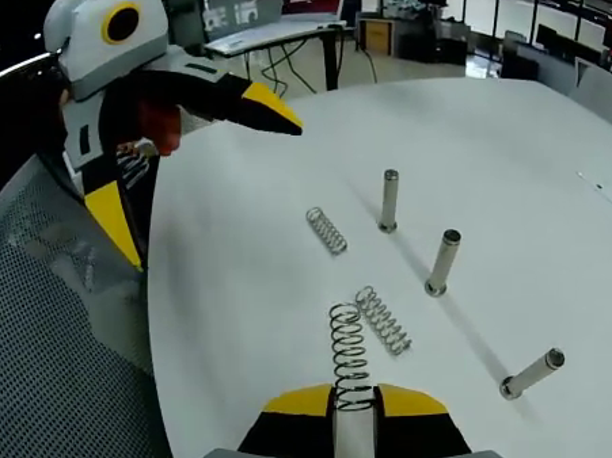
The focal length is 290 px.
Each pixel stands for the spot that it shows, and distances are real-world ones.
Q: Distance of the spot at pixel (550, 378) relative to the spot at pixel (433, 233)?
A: around 15.8 cm
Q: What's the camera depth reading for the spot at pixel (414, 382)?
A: around 14.9 cm
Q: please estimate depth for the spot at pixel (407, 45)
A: around 392.1 cm
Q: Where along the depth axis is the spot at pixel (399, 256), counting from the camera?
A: around 22.4 cm
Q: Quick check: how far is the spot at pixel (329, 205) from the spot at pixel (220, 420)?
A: around 21.3 cm
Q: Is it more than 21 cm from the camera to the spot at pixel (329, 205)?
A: yes
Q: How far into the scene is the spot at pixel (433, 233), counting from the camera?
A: around 23.6 cm
